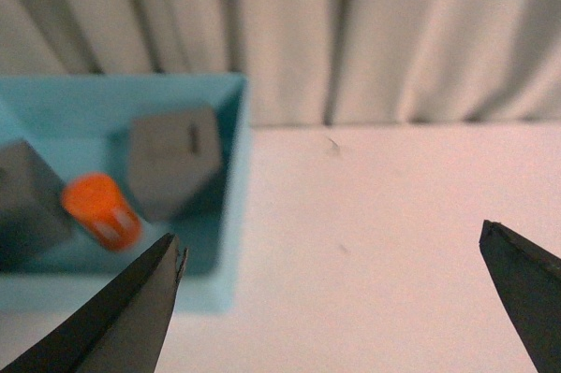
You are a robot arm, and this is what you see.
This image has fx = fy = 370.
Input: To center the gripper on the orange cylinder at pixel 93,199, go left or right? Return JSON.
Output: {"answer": "left"}
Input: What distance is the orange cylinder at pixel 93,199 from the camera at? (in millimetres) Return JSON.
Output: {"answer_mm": 336}
